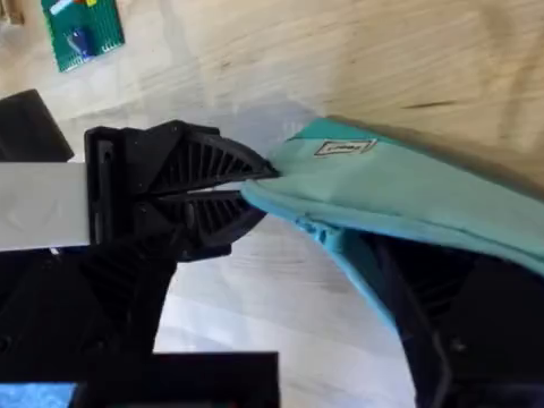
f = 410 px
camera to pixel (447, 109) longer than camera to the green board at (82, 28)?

no

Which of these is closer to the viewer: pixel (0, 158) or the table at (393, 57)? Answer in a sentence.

Comparing pixel (0, 158) and the table at (393, 57), the smaller distance from the camera belongs to the table at (393, 57).

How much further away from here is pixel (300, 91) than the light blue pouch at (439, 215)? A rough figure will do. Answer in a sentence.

Taking the light blue pouch at (439, 215) as the reference, pixel (300, 91) is farther away by 11 centimetres.

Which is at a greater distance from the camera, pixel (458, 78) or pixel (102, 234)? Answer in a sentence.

Between pixel (458, 78) and pixel (102, 234), the more distant from the lens is pixel (102, 234).

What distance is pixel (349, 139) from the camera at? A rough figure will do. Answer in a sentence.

From the viewpoint of this photo, pixel (349, 139) is 25 centimetres away.

